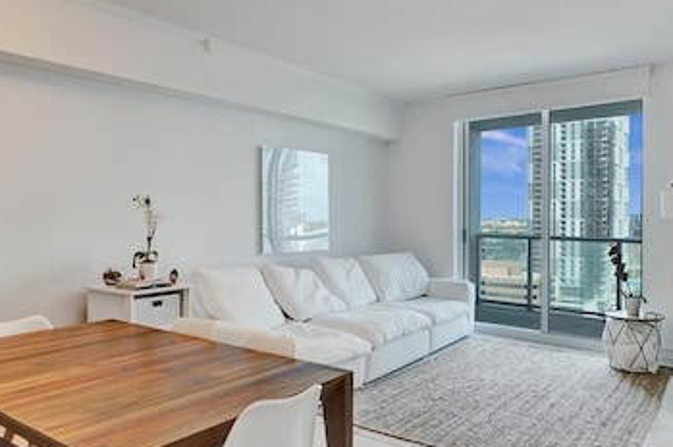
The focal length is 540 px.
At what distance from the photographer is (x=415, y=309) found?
4.96 metres

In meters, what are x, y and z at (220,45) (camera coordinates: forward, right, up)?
(4.09, -0.89, 1.36)

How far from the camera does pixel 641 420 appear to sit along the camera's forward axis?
135 inches

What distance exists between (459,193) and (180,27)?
3.55m

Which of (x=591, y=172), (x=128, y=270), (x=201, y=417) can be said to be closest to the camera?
(x=201, y=417)

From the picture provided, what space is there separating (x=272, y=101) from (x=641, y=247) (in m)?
3.57

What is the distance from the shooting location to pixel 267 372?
75.5 inches

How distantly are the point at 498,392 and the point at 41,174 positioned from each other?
11.2 feet

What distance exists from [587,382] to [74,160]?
4039 millimetres

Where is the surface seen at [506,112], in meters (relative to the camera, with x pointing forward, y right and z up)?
(5.53, 1.73, 1.14)

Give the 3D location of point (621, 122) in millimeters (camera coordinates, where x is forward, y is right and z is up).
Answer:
(5153, 2705, 964)

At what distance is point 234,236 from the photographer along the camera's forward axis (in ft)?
15.1

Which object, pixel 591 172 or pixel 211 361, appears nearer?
pixel 211 361

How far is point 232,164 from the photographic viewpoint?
4.58 metres

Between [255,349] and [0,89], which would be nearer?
[255,349]

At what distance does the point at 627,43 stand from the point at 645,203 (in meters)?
1.51

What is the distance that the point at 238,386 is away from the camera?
1.77 m

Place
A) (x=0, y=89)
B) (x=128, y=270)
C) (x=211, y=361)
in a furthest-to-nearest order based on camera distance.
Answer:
(x=128, y=270), (x=0, y=89), (x=211, y=361)

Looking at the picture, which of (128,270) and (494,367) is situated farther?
(494,367)

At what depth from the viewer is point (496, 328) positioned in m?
5.78

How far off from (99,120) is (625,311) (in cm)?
442

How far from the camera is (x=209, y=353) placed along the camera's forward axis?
2.18m

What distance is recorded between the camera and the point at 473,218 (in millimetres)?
6136
